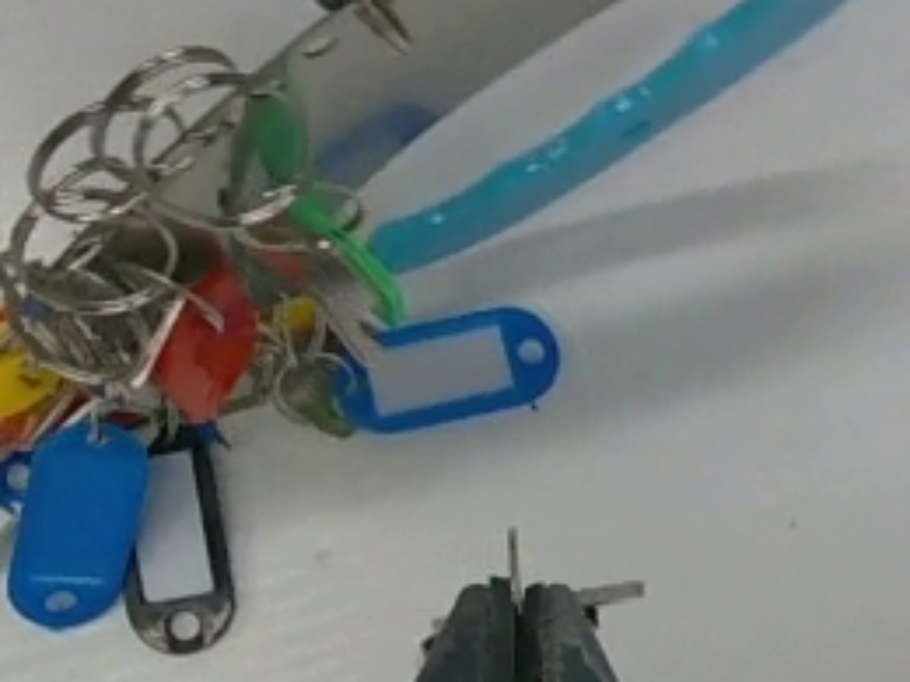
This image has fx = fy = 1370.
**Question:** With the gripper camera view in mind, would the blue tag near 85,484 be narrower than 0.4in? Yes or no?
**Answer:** No

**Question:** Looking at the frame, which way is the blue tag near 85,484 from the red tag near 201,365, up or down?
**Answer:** Down

